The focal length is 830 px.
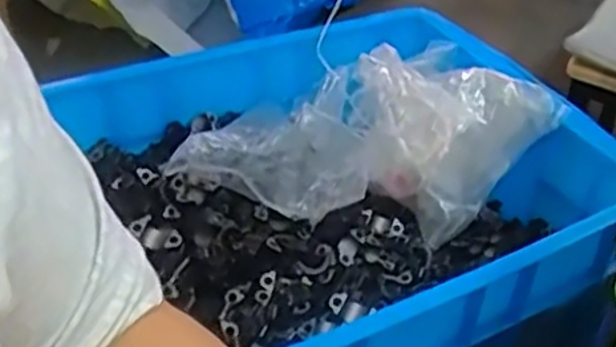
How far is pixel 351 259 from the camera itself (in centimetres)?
74.8

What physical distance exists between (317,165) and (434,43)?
23.8cm

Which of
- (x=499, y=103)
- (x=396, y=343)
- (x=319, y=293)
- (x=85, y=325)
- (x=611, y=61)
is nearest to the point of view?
(x=85, y=325)

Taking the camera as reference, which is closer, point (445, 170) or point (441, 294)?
point (441, 294)

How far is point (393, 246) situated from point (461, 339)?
0.14m

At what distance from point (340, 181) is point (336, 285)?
0.321ft

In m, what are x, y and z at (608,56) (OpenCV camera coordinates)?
(0.387, -0.150, 1.041)

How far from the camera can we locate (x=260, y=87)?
0.89 metres

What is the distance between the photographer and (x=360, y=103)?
2.874 feet

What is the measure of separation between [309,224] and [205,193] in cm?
10.1

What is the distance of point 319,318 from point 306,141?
0.16 meters

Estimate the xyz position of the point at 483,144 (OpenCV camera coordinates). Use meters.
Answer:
(0.167, -0.027, 0.778)

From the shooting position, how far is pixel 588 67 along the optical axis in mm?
1049

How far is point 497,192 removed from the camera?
2.908 feet

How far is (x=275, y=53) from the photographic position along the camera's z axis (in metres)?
0.89

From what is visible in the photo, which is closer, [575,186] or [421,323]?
[421,323]

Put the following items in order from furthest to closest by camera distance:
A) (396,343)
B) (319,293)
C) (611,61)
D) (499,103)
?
(611,61), (499,103), (319,293), (396,343)

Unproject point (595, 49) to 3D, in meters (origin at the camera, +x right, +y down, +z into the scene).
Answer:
(0.383, -0.164, 1.079)

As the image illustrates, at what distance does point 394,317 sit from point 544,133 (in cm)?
31.4

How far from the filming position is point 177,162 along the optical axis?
0.74 m

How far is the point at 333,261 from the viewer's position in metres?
0.74

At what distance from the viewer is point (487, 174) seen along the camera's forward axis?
2.596ft

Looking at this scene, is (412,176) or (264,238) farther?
(412,176)
